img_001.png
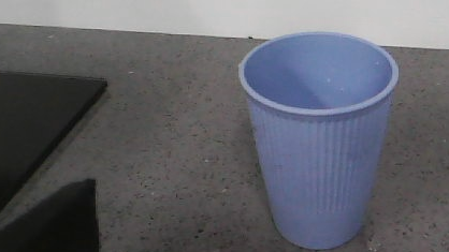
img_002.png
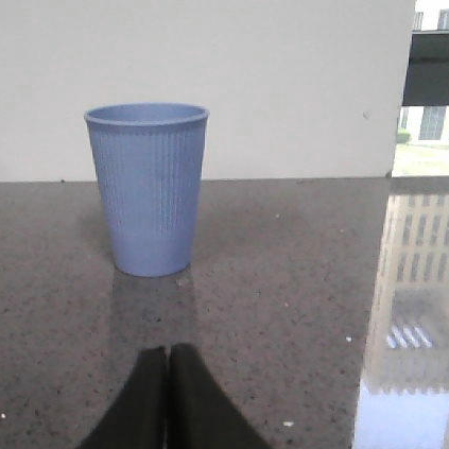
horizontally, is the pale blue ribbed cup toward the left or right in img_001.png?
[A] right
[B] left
A
